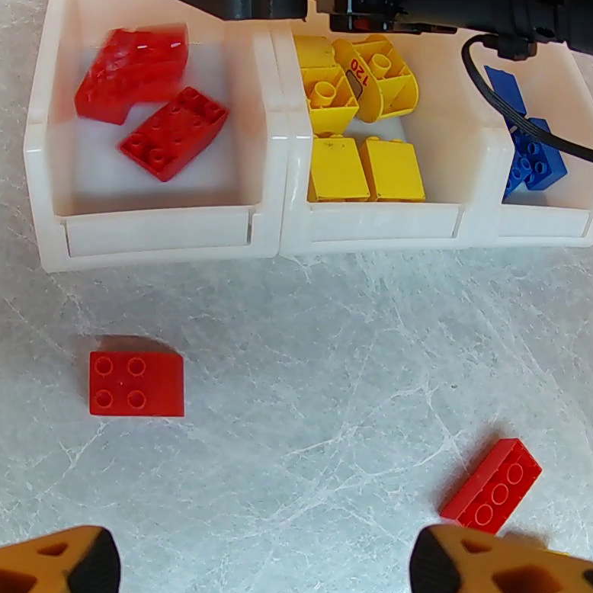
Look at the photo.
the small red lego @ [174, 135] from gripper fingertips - 9.2 in.
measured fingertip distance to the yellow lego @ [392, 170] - 9.4 in.
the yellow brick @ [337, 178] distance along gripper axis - 8.2 in.
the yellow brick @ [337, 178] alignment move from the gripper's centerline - 2.4 in to the right, then 0.5 in up.
